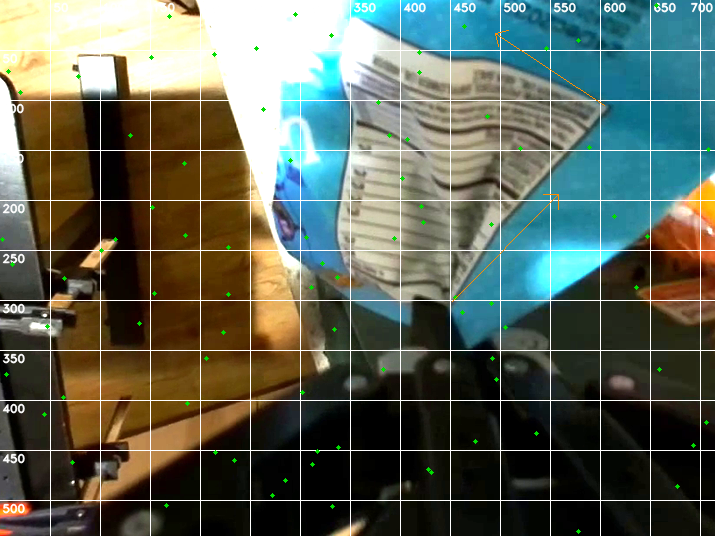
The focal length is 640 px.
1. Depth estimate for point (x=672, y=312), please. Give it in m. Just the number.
0.340
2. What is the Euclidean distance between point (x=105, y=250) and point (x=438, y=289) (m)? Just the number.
0.642
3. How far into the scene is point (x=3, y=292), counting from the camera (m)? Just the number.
0.552
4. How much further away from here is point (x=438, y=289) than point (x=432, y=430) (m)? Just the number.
0.055
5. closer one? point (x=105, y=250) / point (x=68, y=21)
point (x=105, y=250)
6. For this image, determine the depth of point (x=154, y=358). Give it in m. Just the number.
1.458
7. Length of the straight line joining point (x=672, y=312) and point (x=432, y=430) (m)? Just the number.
0.284
